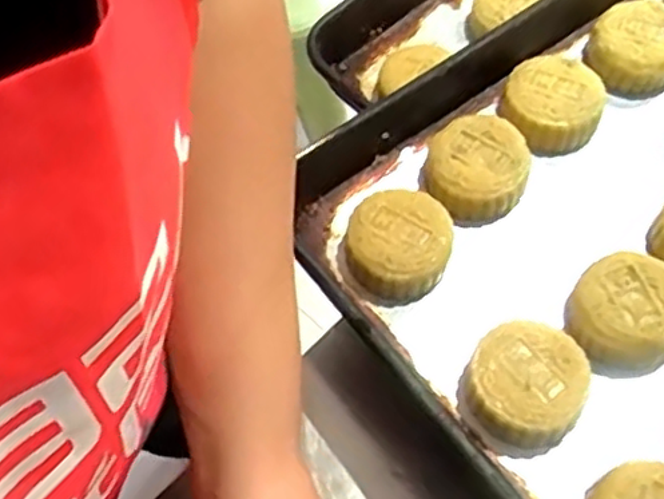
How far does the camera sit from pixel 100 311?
203 mm

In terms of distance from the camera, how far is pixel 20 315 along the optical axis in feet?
0.622

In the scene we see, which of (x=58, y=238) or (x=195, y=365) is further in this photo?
(x=195, y=365)

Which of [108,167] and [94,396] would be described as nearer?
[108,167]

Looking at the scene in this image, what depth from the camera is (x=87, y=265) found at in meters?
0.192

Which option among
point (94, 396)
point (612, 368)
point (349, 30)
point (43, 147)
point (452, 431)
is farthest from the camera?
point (349, 30)

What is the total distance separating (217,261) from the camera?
32.4cm

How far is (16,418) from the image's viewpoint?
0.203 m

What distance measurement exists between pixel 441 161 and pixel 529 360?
5.25 inches

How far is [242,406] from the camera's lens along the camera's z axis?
1.067 ft

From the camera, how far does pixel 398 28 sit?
61.9 cm

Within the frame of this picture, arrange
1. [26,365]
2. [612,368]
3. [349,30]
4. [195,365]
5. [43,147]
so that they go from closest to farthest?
[43,147]
[26,365]
[195,365]
[612,368]
[349,30]

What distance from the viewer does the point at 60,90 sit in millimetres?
161

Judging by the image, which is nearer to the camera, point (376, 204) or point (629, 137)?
point (376, 204)

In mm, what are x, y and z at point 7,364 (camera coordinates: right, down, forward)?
(-79, 28, 194)

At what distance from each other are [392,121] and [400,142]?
0.061ft

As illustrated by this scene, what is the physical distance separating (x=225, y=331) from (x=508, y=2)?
39.5 centimetres

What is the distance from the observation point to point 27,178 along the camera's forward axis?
0.562ft

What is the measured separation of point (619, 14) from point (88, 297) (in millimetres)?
452

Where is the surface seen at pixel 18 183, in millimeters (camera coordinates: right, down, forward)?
(-68, -14, 171)

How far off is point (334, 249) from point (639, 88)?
0.766ft

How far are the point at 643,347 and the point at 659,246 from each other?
7.1 cm

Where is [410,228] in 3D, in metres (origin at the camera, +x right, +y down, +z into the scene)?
(0.045, -0.013, 0.461)
